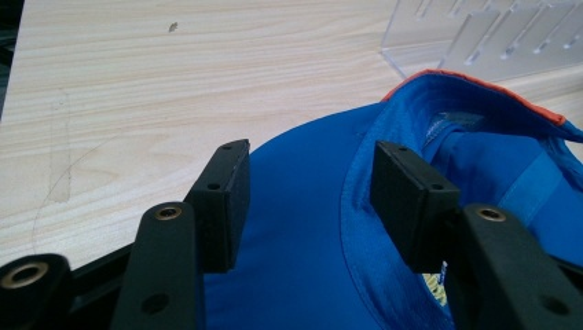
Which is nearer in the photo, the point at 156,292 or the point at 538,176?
the point at 156,292

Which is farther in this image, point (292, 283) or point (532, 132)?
point (532, 132)

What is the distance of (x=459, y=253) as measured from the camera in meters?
0.072

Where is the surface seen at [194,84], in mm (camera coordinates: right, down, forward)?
(-71, -59, 217)

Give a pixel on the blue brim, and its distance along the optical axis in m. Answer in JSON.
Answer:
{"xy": [303, 227], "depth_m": 0.146}

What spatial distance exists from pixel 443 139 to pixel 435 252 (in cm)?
10.7

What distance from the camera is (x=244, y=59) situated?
0.242 m

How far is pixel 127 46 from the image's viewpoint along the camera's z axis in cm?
23.3

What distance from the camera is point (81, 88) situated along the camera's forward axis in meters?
0.200

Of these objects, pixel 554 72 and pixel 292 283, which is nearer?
pixel 292 283

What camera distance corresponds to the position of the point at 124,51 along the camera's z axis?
22.9 cm

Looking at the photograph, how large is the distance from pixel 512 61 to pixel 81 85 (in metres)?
0.331

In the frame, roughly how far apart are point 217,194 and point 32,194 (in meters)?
0.138

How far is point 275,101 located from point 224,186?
147 mm

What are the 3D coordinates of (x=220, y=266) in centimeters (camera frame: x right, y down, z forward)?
(-1.9, 2.8, 8.1)

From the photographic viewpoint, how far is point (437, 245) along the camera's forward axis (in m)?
0.081

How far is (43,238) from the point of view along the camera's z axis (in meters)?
0.141

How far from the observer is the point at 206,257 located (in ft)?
0.264
